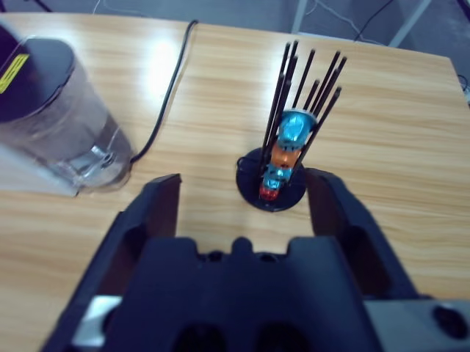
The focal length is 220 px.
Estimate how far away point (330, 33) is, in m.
1.696
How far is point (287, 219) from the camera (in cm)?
32.2
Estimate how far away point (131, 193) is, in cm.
32.5
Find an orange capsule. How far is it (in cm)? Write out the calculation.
Location: (283, 159)
Edge pixels: (272, 153), (296, 160)
Apparent size = √((296 − 272)² + (160 − 153)²) = 25 px
Real size ≈ 2.4 cm
Depth = focal length × real size ÷ apparent size = 220 × 2.4 ÷ 25 = 21.1 cm
